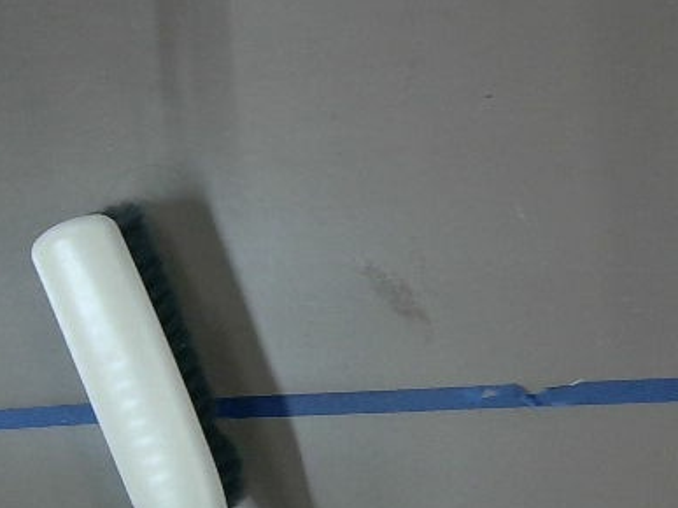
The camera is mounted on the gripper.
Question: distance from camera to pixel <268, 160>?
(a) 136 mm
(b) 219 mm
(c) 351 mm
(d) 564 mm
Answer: (c)

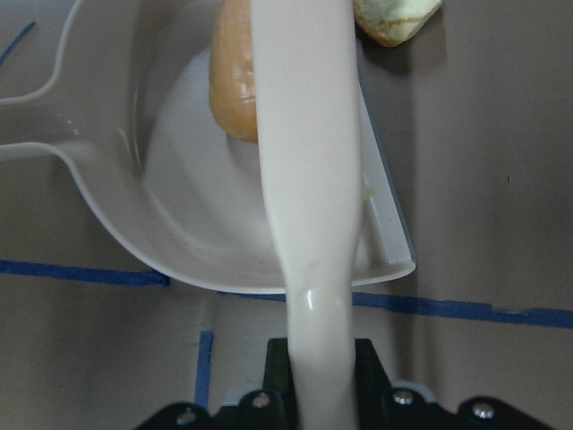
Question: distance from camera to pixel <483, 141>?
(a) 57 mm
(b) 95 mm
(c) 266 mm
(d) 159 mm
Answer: (c)

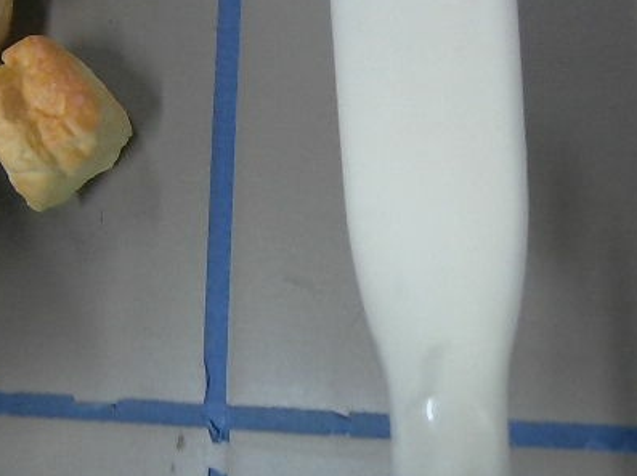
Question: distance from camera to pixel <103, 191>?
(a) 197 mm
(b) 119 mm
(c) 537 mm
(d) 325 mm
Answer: (d)

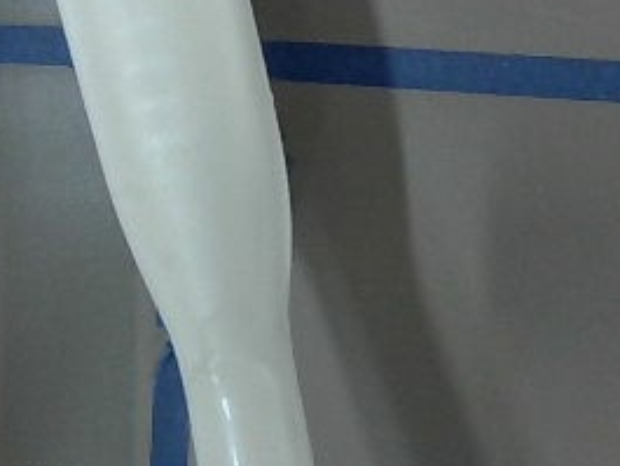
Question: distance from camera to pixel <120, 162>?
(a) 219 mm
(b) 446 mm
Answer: (a)

